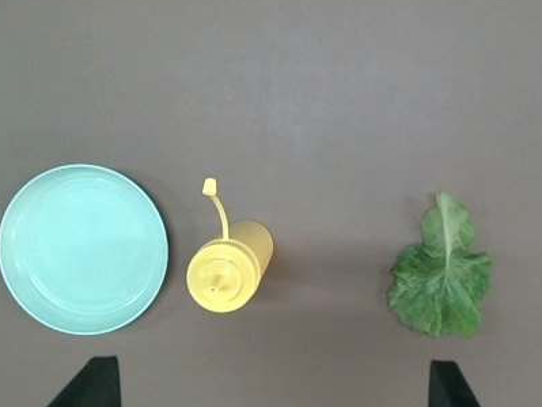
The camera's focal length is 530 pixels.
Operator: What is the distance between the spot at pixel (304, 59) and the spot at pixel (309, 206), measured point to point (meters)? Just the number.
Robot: 0.172
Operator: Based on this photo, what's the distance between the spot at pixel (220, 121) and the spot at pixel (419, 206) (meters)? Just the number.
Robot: 0.254
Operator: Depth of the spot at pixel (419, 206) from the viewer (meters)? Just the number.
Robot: 0.609
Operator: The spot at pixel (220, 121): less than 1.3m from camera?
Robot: Yes
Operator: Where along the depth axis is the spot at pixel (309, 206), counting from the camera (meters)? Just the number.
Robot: 0.622
